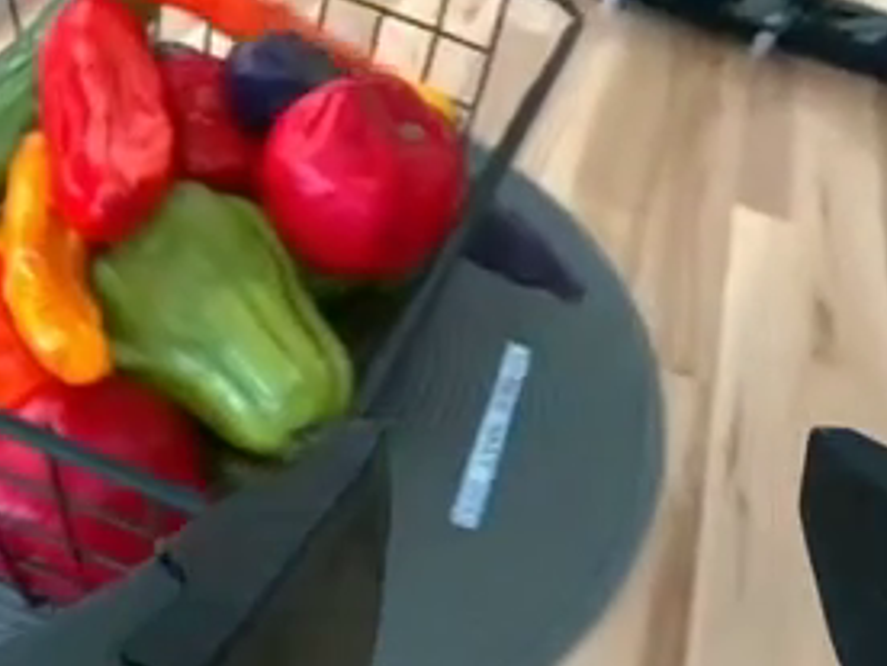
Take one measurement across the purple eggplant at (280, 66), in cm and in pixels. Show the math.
Actual size: about 3.6 cm
Edge pixels: (229, 105), (311, 43)
Apparent size = sqrt((311 - 229)^2 + (105 - 43)^2) = 103 px
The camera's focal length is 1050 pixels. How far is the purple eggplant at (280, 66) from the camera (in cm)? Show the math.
Depth = focal length * actual size / apparent size = 1050 * 3.6 / 103 = 36.7 cm
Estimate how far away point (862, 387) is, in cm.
48.5
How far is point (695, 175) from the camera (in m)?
0.58
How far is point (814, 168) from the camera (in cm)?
61.7
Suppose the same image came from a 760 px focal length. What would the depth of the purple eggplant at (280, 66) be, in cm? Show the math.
Depth = focal length * actual size / apparent size = 760 * 3.6 / 103 = 26.6 cm
